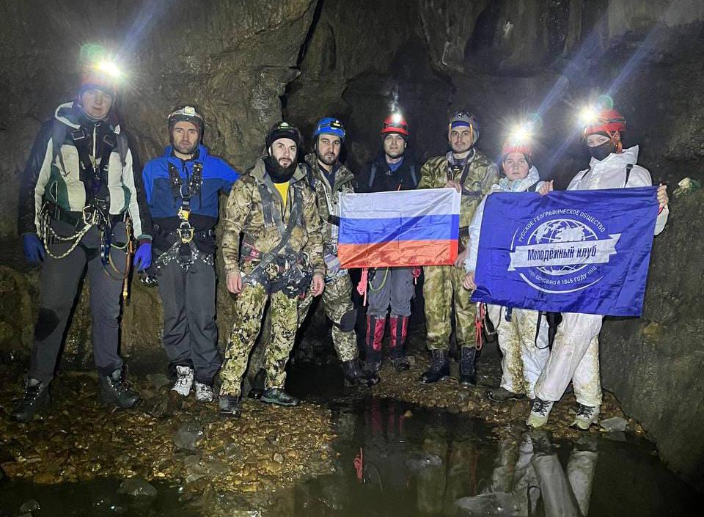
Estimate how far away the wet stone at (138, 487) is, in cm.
409.8
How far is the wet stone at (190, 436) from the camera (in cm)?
485.2
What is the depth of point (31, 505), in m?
3.824
